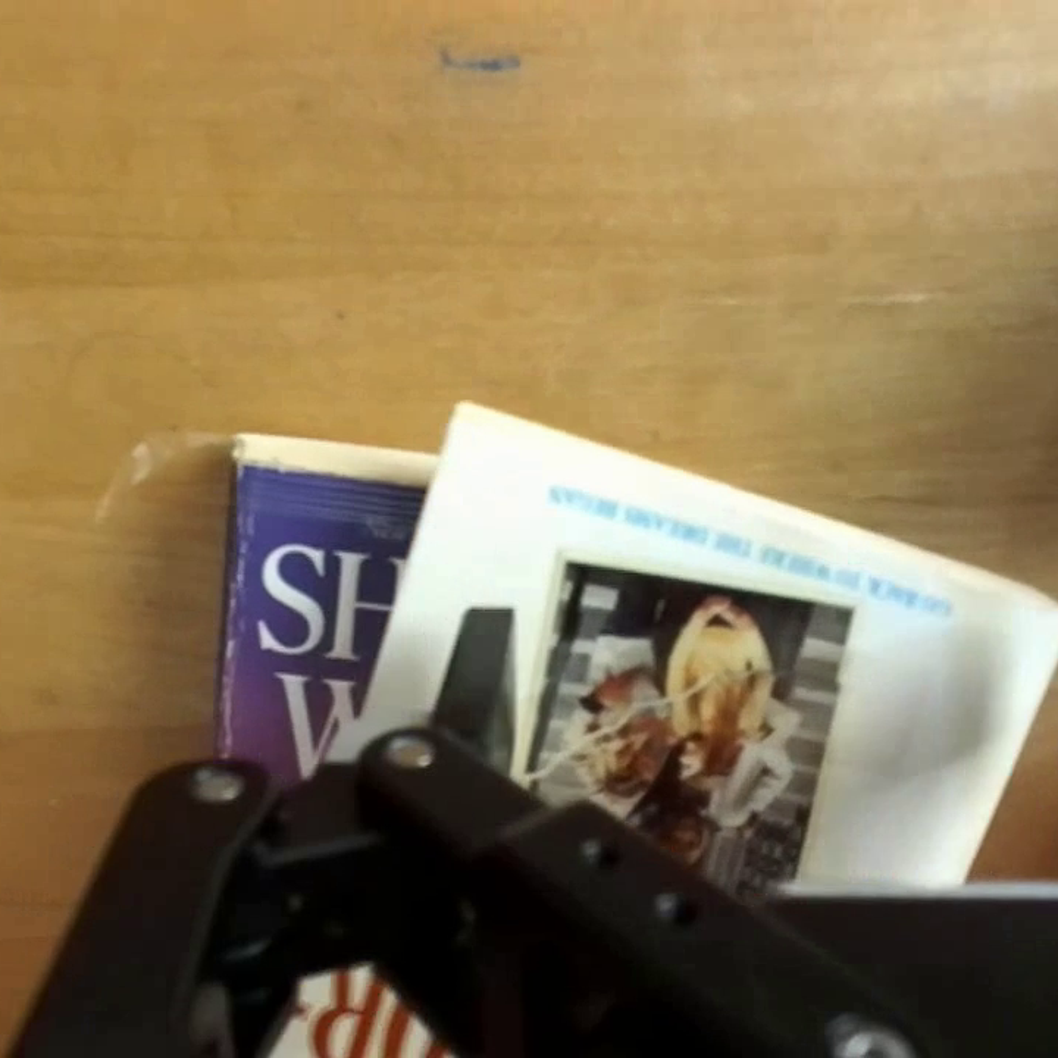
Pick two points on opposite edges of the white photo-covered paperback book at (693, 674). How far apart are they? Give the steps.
Physical span ≈ 10.2 cm
Edges: (404, 576), (1005, 780)
Span in the image = √((1005 - 404)² + (780 - 576)²) = 635 px
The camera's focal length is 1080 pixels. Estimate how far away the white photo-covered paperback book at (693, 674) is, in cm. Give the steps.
Depth = focal length × physical span / span in the image = 1080 × 10.2 / 635 = 17.3 cm
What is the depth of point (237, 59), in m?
0.20
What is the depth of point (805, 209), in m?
0.20
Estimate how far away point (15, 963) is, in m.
0.24
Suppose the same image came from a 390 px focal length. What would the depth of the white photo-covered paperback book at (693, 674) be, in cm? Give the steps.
Depth = focal length × physical span / span in the image = 390 × 10.2 / 635 = 6.3 cm
